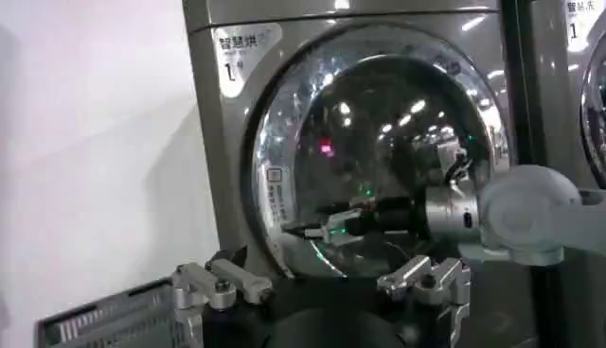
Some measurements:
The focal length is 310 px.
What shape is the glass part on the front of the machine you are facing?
It is round.
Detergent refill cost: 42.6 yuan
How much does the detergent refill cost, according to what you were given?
42.6 yuan
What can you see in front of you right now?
A robot arm with a gripper is reaching toward the round glass door of a dark grey laundry machine, with part of another machine to the right and a slatted basket at the lower left.
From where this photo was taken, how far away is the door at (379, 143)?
About 62.7 cm
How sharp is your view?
Somewhat soft and grainy
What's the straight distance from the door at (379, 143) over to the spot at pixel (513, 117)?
About 38.3 cm
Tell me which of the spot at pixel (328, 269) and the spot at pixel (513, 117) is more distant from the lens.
The spot at pixel (513, 117)
